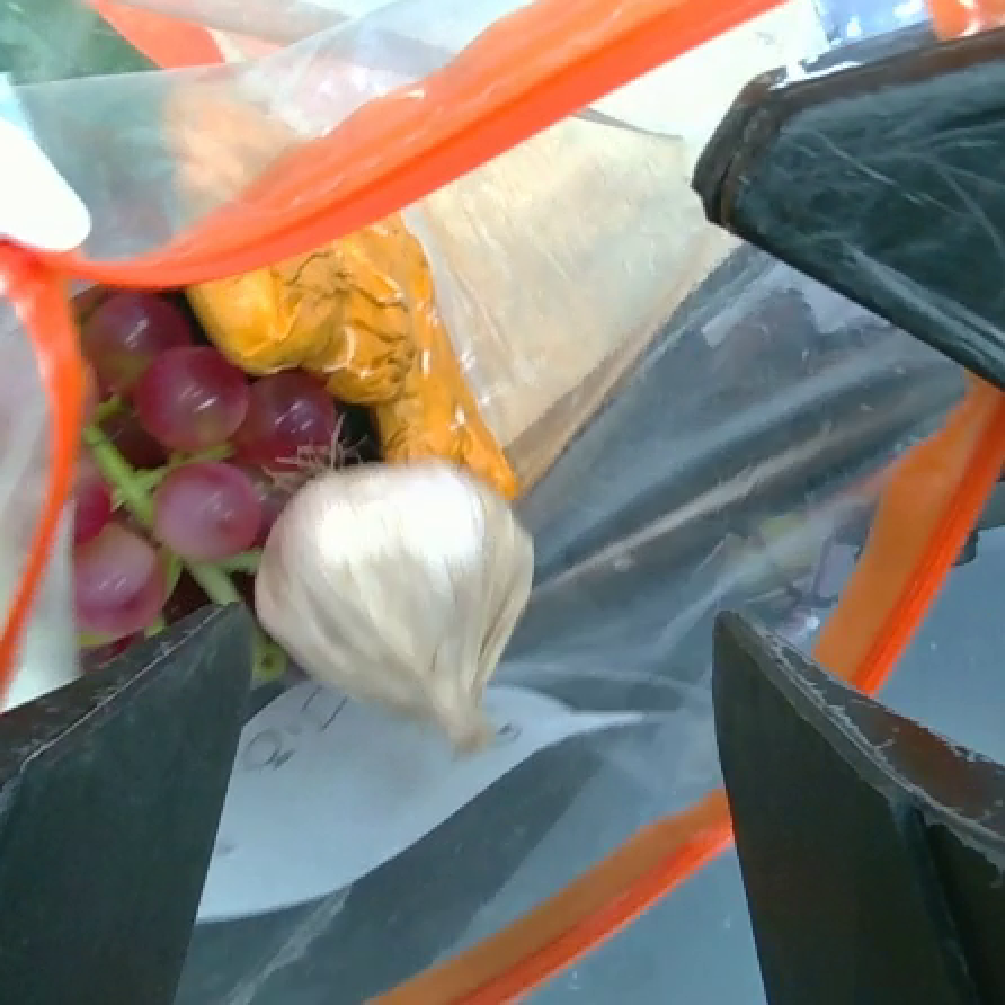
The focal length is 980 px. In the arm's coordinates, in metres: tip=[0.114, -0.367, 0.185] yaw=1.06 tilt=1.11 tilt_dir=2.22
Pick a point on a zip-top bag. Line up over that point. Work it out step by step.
Zip-top bag: pixel (618, 264)
Spot straight below the gripper: (123, 607)
Offset right in the image ≈ 0.196 m
Offset up in the image ≈ 0.144 m
Image right, in the arm's axes = (cos(yaw), sin(yaw)) = (cos(1.06), sin(1.06)) = (0.489, 0.872)
Image up, in the arm's axes = (-sin(yaw), cos(yaw)) = (-0.872, 0.489)
Move = offset right * image right + offset up * image up = 0.196 * (0.489, 0.872) + 0.144 * (-0.872, 0.489) = (-0.030, 0.241) m
New position = tip + move = (0.114, -0.367) + (-0.030, 0.241) = (0.084, -0.126) m
Distance to move = sqrt((-0.030)^2 + 0.241^2) = 0.243 m
Lined up already (within 0.02 m)? 0.243 >= 0.02, so no
